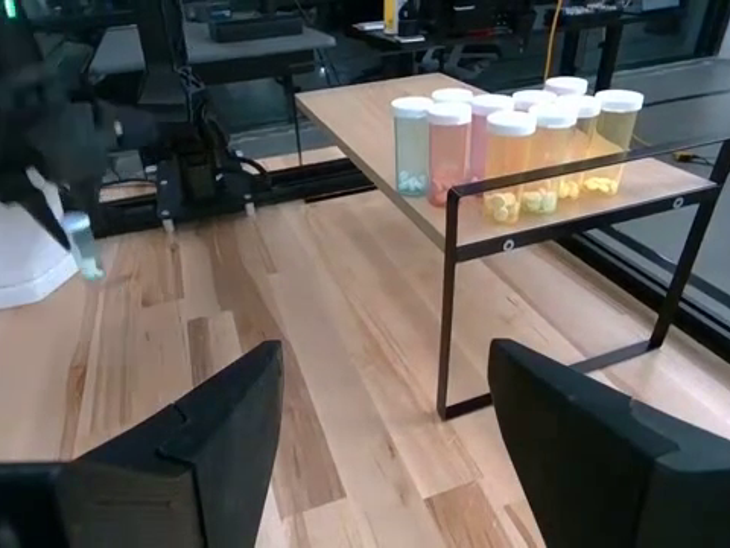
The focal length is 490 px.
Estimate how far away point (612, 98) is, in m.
0.292
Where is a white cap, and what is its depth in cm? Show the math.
Location: (622, 101)
Edge pixels: (601, 101), (642, 101)
Span in the image = 642 - 601 = 41 px
Real span ≈ 2.5 cm
Depth = focal length · real span / span in the image = 490 · 2.5 / 41 = 29.9 cm
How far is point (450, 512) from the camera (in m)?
0.299
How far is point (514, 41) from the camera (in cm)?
228.8
